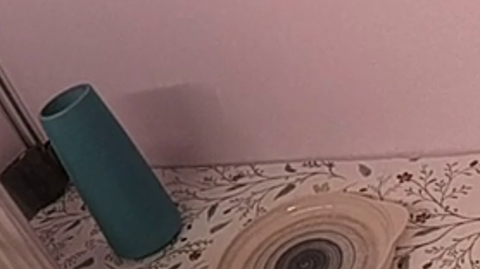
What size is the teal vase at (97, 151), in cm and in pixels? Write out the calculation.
Physical size ≈ 22.2 cm
Opposite edges: (62, 92), (157, 250)
Size in pixels = √((157 - 62)² + (250 - 92)²) = 184 px
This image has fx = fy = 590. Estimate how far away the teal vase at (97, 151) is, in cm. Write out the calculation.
Depth = focal length × physical size / size in pixels = 590 × 22.2 / 184 = 71.2 cm
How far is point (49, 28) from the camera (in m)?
0.850
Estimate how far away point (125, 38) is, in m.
0.780
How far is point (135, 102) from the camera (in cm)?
85.1
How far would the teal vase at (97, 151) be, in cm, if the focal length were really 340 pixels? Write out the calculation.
Depth = focal length × physical size / size in pixels = 340 × 22.2 / 184 = 41.0 cm
